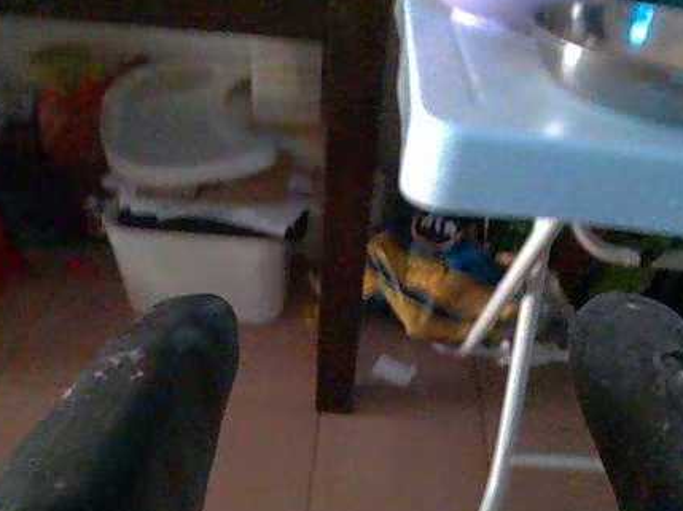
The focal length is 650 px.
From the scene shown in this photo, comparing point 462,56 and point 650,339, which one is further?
point 462,56

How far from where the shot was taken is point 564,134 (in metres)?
0.284

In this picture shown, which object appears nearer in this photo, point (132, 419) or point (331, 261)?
point (132, 419)

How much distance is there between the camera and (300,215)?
1034 mm

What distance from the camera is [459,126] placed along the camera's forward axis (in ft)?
0.942

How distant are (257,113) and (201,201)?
0.808ft

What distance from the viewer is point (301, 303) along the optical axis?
1.190 metres

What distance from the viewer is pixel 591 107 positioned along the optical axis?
12.29 inches

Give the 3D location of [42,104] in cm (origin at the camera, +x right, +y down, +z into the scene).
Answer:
(-54.4, -27.4, 121.8)

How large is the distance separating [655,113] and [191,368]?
0.279m

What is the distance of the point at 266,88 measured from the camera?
45.59 inches

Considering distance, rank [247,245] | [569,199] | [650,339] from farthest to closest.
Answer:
[247,245], [569,199], [650,339]

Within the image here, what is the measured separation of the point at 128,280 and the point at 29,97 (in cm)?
42.4

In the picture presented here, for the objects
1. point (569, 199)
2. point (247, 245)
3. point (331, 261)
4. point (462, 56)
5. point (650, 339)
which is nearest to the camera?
point (650, 339)

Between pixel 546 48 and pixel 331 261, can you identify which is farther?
pixel 331 261

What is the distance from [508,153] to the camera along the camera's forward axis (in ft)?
0.916

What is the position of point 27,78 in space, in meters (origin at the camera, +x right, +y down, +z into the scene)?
(-0.574, -0.323, 1.230)

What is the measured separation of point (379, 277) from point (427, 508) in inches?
14.44

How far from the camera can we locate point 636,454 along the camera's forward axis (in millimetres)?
74

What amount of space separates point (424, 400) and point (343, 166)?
1.490 ft

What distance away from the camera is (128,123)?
1.170 meters

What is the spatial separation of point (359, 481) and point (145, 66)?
2.894 feet

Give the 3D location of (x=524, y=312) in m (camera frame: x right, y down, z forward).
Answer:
(0.221, 0.070, 0.775)
